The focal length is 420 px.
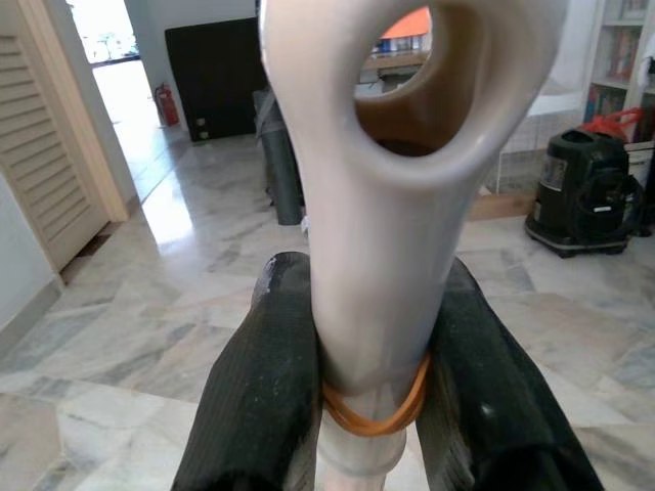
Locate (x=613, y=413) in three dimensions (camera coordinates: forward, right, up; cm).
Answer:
(94.8, 64.4, -38.9)

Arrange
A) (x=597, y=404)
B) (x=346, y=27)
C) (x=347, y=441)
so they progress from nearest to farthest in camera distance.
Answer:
(x=346, y=27)
(x=347, y=441)
(x=597, y=404)

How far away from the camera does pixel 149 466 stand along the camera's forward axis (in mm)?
959

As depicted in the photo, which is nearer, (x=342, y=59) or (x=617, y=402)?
(x=342, y=59)

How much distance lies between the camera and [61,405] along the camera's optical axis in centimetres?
114.6

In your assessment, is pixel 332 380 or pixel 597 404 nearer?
pixel 332 380

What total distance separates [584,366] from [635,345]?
6.85 inches

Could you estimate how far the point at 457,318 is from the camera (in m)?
0.071

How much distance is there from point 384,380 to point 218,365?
0.088ft

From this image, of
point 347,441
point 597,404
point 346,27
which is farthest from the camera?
point 597,404

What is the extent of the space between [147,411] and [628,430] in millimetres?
1154

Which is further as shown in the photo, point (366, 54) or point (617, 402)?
point (617, 402)

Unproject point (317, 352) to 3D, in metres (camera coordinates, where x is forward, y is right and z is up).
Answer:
(0.067, -0.002, -0.018)

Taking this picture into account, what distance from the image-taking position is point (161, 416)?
1.076 m

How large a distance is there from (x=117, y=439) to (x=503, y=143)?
4.014ft

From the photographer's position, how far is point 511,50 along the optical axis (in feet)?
0.195

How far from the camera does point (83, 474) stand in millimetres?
962

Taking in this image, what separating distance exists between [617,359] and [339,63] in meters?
1.300

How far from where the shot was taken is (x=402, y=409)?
73 millimetres

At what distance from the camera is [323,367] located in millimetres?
71

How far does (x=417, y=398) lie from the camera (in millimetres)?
72

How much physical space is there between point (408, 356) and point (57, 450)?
1.277 meters

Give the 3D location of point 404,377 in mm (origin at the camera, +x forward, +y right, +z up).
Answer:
(69, 12, -22)
